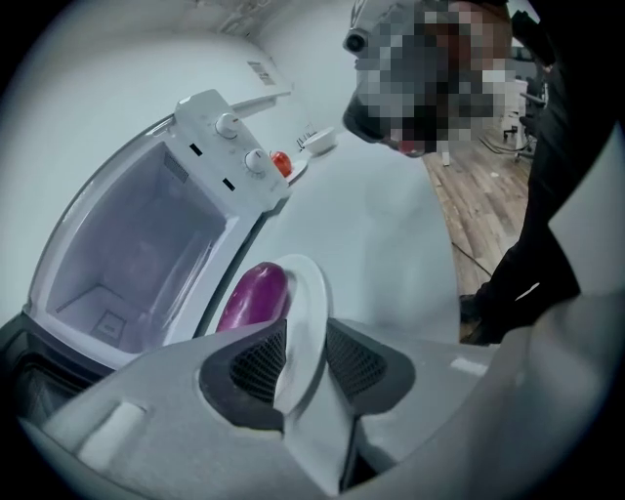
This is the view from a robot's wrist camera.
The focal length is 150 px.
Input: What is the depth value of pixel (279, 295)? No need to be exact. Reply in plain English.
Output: Pixel (279, 295) sits 14cm from the camera.
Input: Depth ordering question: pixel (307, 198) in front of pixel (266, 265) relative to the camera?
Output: no
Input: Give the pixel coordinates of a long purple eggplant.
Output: (253, 298)
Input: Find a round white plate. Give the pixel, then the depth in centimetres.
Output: (311, 288), 14cm
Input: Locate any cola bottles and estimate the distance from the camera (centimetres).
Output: I don't see the cola bottles anywhere in the frame.
